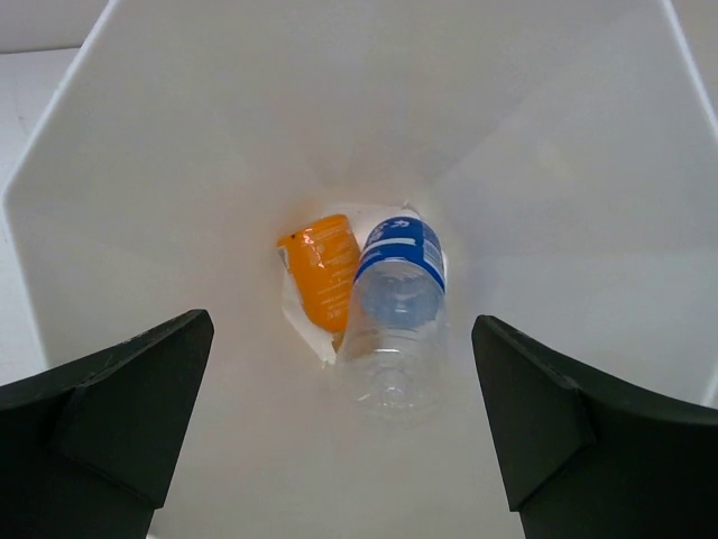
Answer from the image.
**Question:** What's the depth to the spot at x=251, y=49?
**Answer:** The camera is 0.181 metres from the spot at x=251, y=49.

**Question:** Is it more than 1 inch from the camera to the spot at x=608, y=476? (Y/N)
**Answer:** Y.

